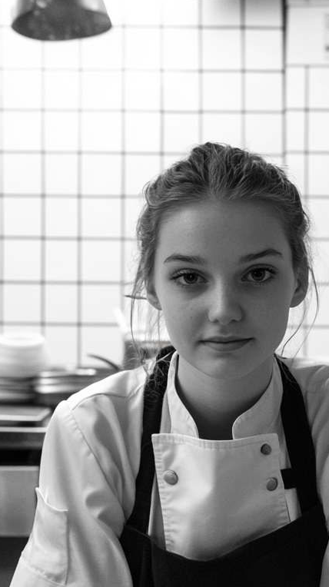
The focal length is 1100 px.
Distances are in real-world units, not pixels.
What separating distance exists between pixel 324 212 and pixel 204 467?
6.20 feet

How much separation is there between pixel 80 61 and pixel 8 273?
603 mm

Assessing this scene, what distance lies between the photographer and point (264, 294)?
3.70 feet

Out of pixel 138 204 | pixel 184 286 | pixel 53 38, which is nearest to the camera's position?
pixel 184 286

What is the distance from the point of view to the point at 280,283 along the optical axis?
1.15 metres

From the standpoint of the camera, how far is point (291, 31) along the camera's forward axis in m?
2.96

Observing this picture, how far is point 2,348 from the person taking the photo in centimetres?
265

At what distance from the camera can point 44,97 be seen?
3.01 m

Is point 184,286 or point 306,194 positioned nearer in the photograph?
point 184,286

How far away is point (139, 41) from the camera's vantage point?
9.83 feet

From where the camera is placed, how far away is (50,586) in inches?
43.6

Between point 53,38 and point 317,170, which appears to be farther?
point 317,170

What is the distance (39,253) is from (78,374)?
52 centimetres

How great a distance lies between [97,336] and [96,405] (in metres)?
1.80

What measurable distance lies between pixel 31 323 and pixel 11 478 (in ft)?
2.90

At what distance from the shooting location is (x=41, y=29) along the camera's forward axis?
6.38ft

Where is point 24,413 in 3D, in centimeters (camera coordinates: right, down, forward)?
(-30, 26, 235)

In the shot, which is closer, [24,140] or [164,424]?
[164,424]

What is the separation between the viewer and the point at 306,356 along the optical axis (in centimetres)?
295

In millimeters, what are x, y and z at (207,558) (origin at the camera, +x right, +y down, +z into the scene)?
(46, 285, 1162)

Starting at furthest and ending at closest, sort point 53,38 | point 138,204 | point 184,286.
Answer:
point 138,204, point 53,38, point 184,286

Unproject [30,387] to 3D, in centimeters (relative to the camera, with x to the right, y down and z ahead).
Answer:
(-32, 22, 260)

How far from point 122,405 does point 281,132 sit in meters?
1.88
